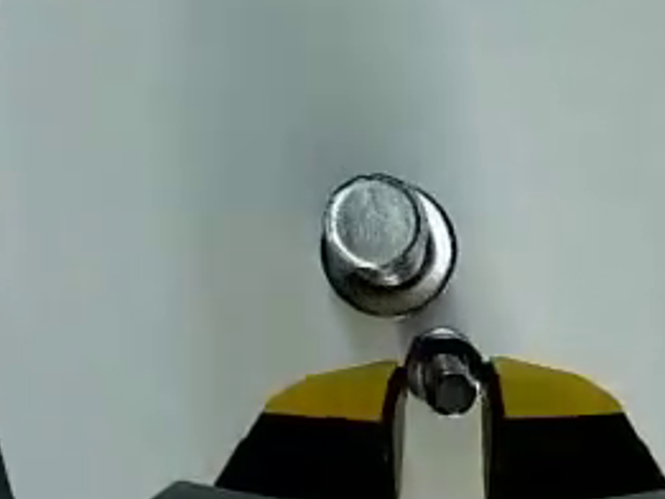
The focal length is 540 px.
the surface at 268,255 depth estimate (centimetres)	17
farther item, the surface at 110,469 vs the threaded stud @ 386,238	surface at 110,469
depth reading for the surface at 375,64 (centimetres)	17
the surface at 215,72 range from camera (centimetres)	18
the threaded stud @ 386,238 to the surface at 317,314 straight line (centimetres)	7
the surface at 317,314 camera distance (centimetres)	17
